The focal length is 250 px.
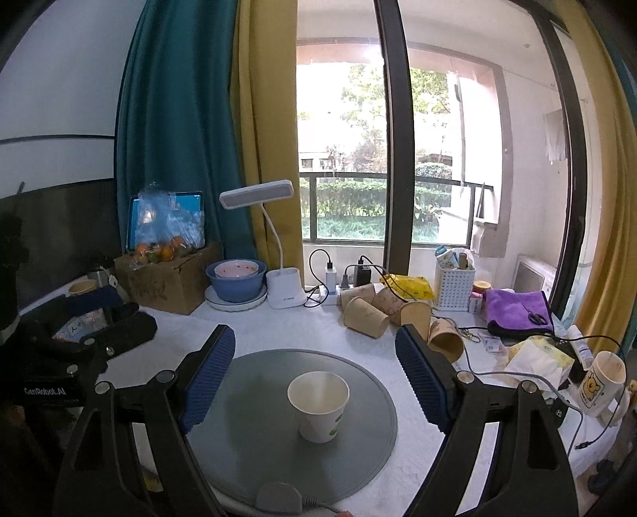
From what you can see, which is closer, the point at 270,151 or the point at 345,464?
the point at 345,464

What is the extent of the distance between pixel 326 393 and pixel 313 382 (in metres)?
0.03

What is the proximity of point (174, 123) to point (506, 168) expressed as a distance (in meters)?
2.58

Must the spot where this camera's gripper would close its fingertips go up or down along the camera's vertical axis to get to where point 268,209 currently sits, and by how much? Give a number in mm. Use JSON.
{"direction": "up", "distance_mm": 170}

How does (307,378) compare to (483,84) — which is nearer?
(307,378)

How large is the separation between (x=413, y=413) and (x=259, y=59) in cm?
79.0

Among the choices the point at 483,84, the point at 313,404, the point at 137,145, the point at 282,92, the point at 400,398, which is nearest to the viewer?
the point at 313,404

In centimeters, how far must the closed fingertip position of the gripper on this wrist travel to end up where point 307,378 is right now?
18.9

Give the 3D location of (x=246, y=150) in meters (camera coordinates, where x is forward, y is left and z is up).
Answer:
(0.548, 0.173, 0.276)

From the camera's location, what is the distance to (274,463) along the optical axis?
0.727ft

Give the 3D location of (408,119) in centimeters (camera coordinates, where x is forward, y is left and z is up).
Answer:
(58.0, -26.5, 40.7)

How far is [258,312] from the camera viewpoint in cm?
59.9

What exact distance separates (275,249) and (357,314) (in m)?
0.29

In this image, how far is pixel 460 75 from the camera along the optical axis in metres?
1.38

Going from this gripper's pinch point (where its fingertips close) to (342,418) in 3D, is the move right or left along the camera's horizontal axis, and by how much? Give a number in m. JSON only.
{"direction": "right", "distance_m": 0.037}

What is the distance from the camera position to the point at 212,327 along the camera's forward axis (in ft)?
1.69

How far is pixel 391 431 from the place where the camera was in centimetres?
26.5

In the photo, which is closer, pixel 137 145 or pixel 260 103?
pixel 260 103

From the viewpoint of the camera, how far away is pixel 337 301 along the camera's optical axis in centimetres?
64.2

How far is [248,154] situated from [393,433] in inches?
25.28

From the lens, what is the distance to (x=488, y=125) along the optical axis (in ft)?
5.22

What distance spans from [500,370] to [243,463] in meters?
0.46

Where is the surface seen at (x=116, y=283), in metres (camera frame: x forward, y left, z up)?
(0.453, 0.493, -0.056)

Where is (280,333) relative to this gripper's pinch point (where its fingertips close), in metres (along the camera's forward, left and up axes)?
(0.387, 0.080, -0.121)

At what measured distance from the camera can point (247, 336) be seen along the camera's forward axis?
1.632ft

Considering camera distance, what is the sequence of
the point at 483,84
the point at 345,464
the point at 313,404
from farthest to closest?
1. the point at 483,84
2. the point at 313,404
3. the point at 345,464

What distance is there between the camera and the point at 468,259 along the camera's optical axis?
55.0 cm
